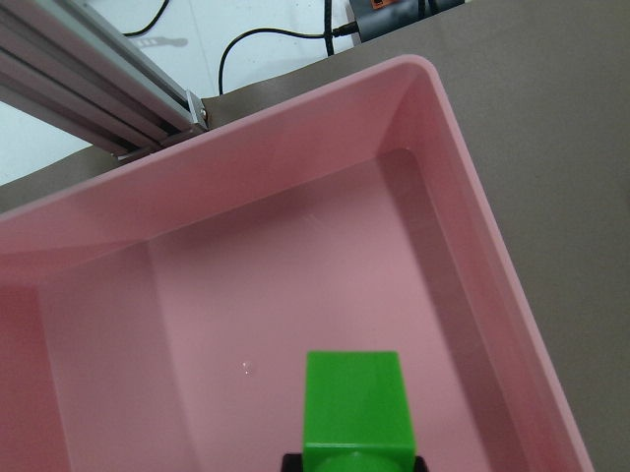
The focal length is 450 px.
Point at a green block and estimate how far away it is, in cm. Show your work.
Location: (357, 422)
Endpoints: (305, 411), (409, 411)
Apparent size = 409 - 305 = 104 px
Physical size ≈ 3.0 cm
Distance = focal length × physical size / apparent size = 450 × 3.0 / 104 = 13.0 cm
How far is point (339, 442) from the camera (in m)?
0.123
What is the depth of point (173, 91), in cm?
30.2
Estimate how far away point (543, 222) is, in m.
0.286
